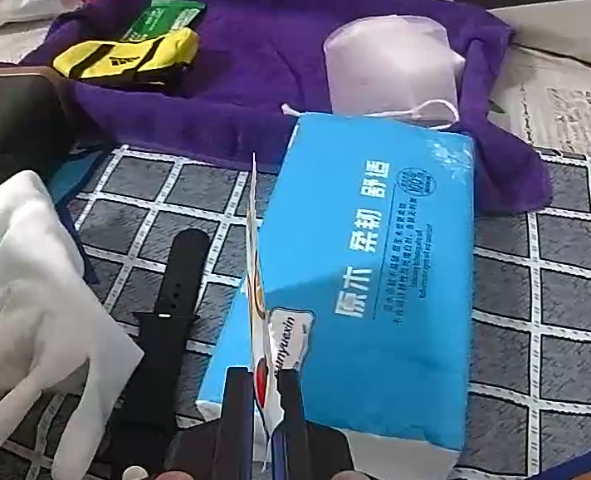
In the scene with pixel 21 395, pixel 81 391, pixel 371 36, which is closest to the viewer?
pixel 21 395

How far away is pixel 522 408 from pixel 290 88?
25.1 centimetres

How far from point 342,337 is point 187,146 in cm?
18.4

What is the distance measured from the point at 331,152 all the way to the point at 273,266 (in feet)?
0.218

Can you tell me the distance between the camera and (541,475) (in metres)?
0.179

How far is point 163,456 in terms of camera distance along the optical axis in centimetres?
18.5

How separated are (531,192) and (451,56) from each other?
10.7 cm

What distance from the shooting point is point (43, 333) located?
0.188 meters

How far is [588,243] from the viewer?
10.10 inches

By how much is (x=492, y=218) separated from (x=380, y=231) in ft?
0.363

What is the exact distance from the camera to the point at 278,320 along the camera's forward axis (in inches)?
6.71

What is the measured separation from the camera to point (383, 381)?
15.5 cm

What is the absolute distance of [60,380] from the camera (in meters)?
0.189

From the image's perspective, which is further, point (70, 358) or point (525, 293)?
point (525, 293)

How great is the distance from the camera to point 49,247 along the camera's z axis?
0.208m

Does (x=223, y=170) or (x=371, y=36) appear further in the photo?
(x=371, y=36)

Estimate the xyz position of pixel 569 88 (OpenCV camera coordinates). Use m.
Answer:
(0.225, -0.124, 0.362)

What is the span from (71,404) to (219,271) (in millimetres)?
100

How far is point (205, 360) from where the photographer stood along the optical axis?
0.226m

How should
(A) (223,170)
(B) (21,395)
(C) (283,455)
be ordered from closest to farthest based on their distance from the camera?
1. (C) (283,455)
2. (B) (21,395)
3. (A) (223,170)

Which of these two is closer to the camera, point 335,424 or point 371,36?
point 335,424

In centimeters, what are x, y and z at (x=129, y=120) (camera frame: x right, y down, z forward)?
(-10.3, -7.6, 30.3)

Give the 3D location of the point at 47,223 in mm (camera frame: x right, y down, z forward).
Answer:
(-116, -8, 221)
